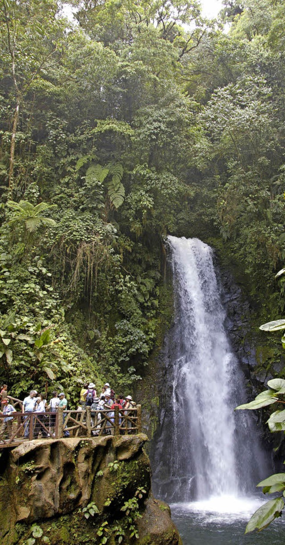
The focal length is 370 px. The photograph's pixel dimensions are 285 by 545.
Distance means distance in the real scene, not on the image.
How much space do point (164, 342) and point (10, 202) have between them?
8.19m

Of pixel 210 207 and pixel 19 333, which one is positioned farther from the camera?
pixel 210 207

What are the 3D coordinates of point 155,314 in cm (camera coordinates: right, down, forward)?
(58, 188, 1630)

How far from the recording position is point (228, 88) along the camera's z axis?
17.8 m

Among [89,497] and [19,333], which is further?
[19,333]

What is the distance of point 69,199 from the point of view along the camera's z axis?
1485 centimetres

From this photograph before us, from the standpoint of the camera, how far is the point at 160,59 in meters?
17.9

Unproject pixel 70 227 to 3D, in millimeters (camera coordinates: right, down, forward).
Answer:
(-2674, -1656, 13672)

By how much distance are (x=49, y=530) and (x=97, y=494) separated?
1.11 m

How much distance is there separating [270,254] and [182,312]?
447cm

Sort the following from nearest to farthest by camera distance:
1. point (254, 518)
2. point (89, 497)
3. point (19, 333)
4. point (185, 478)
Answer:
point (254, 518)
point (89, 497)
point (19, 333)
point (185, 478)

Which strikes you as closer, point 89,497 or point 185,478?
point 89,497

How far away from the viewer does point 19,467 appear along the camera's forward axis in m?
7.37

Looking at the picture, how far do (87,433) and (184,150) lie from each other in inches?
543

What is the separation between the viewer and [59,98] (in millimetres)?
17172

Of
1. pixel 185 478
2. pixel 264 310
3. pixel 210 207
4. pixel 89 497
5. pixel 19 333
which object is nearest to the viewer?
pixel 89 497

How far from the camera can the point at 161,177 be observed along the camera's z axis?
1614cm

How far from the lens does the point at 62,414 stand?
8008 millimetres

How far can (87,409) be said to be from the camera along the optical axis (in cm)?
843

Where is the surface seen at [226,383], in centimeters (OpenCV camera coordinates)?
(331, 433, 1443)

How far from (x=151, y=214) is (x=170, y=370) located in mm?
6787

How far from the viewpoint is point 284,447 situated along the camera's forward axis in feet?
43.3

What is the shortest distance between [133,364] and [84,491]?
23.0 ft
